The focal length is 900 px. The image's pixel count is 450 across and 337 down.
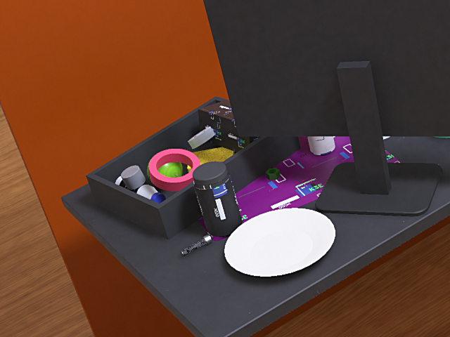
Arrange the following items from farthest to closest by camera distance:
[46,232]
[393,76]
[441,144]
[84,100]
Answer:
[46,232] > [84,100] > [441,144] > [393,76]

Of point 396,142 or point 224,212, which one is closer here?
point 224,212

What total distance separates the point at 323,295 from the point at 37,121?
3.734ft

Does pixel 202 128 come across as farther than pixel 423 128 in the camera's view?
Yes

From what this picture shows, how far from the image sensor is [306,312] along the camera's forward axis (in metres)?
2.792

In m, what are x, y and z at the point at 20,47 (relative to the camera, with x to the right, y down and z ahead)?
(-0.468, -0.277, 2.048)

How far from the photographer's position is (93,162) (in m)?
2.244

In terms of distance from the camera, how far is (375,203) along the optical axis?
5.525 ft

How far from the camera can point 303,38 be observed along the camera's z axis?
161.4cm

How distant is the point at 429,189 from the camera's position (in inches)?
66.22

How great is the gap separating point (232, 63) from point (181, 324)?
1082mm

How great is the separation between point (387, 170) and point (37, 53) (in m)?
0.876

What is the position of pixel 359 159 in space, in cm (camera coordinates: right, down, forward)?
(25.2, -1.6, 167.9)

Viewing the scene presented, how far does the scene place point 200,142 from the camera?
193.0 cm

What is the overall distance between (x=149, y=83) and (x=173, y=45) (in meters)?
0.113

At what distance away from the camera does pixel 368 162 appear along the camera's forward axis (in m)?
1.674

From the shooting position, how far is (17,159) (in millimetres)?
4224
